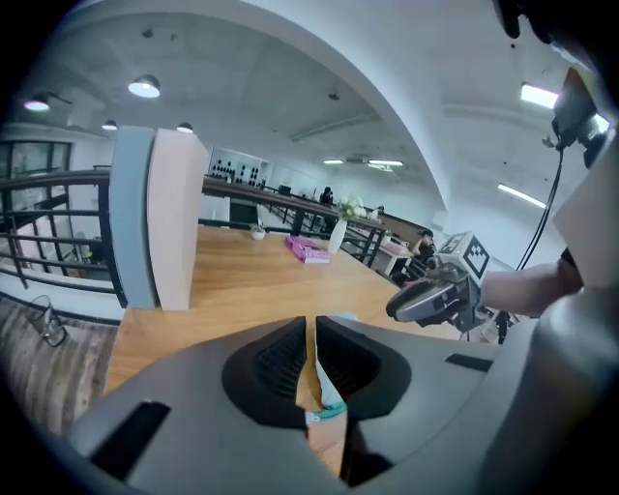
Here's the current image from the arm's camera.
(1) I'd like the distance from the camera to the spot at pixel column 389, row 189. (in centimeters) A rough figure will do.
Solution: 463
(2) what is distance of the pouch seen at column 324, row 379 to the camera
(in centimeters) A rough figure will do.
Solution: 21
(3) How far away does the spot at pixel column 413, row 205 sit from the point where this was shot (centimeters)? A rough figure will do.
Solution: 409
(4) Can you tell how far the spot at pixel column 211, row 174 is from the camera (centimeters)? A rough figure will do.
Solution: 467
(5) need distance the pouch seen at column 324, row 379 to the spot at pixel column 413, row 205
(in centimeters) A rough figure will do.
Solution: 533
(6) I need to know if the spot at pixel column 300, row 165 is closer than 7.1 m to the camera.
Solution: yes
